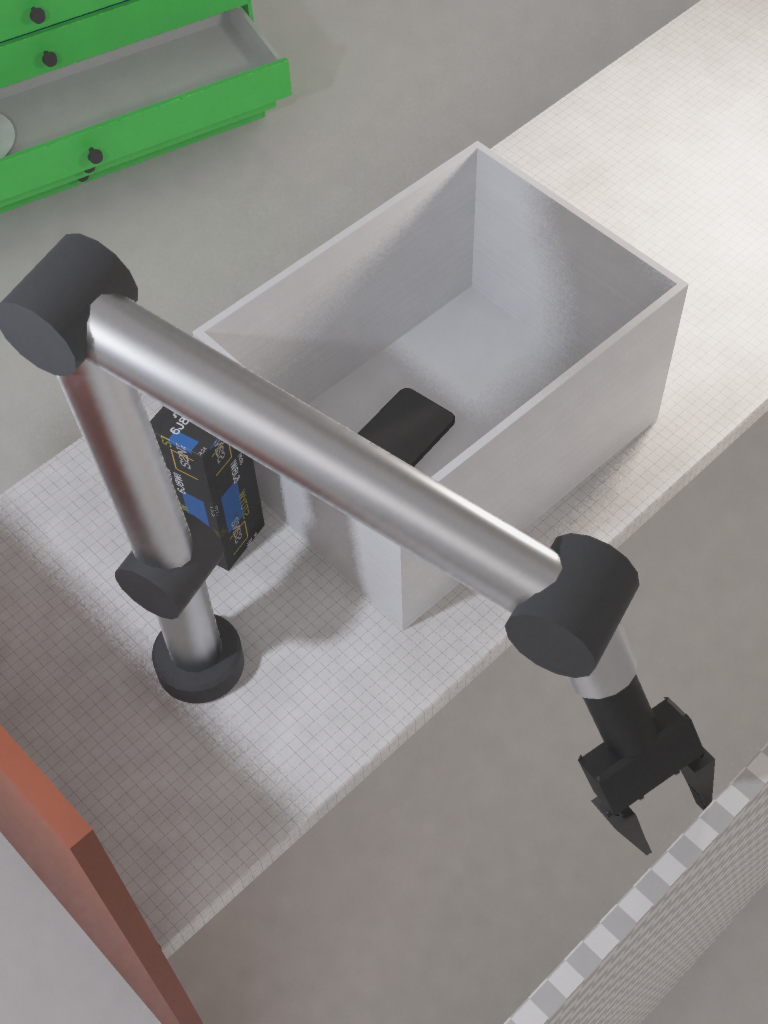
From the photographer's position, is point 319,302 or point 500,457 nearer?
point 500,457

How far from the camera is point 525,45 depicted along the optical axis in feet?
9.568

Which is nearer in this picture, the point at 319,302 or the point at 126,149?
the point at 319,302

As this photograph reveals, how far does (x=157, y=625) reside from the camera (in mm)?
1398

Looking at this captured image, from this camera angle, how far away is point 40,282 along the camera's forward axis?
0.911 m

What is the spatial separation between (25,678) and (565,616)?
2.258 feet

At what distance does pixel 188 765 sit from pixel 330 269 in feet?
1.747

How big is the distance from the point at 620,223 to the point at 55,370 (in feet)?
3.176

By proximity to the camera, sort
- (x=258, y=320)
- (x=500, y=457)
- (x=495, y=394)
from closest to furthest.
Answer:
(x=500, y=457)
(x=258, y=320)
(x=495, y=394)

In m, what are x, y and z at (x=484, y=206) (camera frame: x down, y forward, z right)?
(-0.348, 1.528, 0.114)

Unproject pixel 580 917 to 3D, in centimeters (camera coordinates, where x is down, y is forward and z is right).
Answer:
(56.1, 185.7, 27.2)

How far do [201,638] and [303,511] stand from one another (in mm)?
193

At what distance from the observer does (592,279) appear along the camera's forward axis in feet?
4.772

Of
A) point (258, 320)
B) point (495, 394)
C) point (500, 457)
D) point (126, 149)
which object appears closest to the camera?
point (500, 457)

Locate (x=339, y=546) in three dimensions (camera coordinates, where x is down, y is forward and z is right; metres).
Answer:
(0.035, 1.380, -0.046)

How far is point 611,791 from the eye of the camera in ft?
3.320

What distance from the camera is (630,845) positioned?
1912mm

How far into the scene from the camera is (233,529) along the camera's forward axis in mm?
1396

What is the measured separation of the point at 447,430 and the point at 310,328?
196mm

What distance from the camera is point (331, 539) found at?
1.386 metres

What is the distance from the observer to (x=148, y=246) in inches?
102.54

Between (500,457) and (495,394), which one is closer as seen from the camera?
(500,457)

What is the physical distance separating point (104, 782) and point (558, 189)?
37.58 inches
